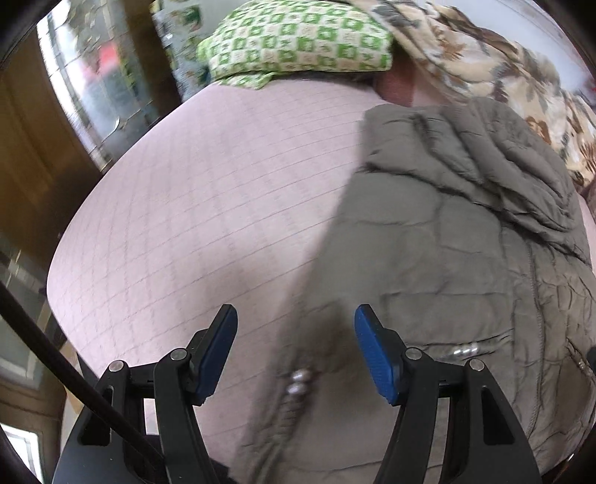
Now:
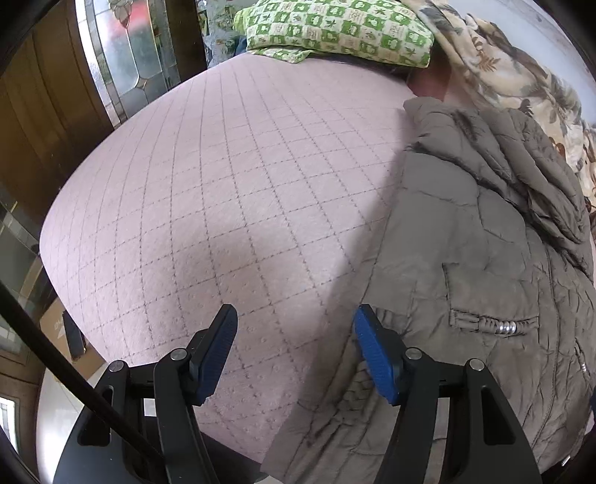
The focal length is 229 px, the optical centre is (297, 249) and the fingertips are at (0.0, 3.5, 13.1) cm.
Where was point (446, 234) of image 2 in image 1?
[386, 263]
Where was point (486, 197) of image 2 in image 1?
[448, 206]
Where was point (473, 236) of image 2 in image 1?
[425, 257]
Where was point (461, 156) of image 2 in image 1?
[415, 168]
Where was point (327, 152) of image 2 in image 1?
[281, 188]
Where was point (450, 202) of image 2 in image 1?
[397, 225]
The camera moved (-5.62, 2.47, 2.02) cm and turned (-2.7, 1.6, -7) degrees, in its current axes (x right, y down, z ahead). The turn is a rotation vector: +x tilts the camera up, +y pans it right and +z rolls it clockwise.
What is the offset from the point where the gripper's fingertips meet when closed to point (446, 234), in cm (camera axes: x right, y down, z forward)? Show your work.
In image 1: (386, 263)
Lens distortion: too large to triangulate
Estimated depth: about 15.9 cm
Right of the camera: about 12.2 cm
Down from the camera: about -1.2 cm
Offset = (right, down, depth) - fingertips = (12.2, -1.2, 15.9) - (0.0, 3.5, 13.1) = (12.2, -4.7, 2.8) cm
Between the fingers? no
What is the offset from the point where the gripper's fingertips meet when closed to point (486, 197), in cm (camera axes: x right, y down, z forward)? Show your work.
In image 1: (448, 206)
Lens distortion: too large to triangulate
Estimated depth: about 19.9 cm
Right of the camera: about 22.6 cm
Down from the camera: about -6.2 cm
Offset = (right, down, depth) - fingertips = (22.6, -6.2, 19.9) - (0.0, 3.5, 13.1) = (22.6, -9.7, 6.8) cm
Between the fingers? no
